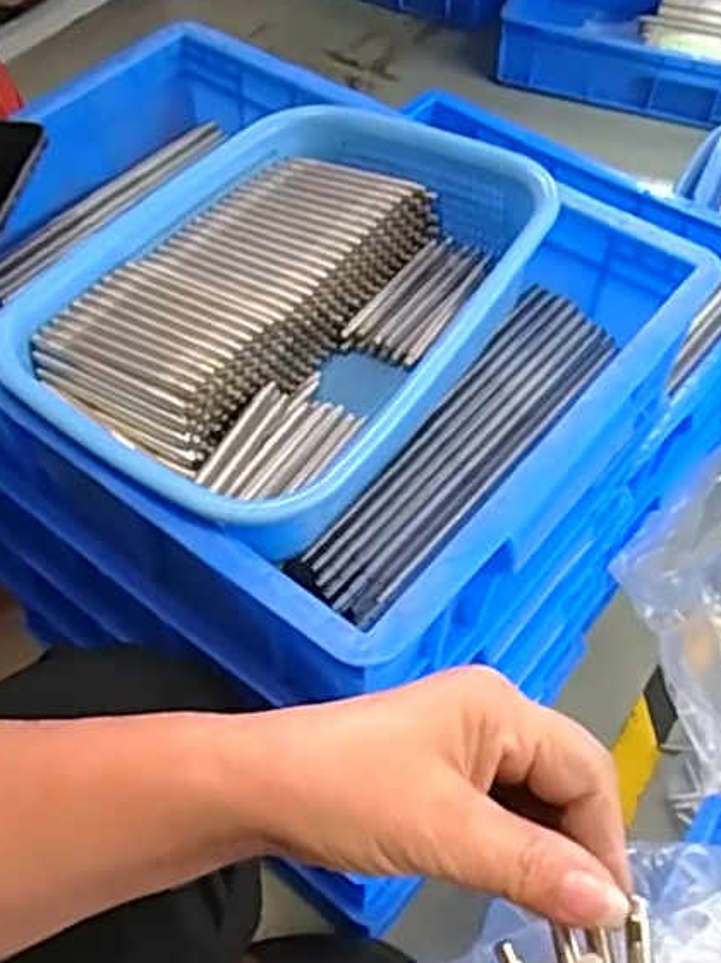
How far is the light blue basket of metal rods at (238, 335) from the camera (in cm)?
52.6
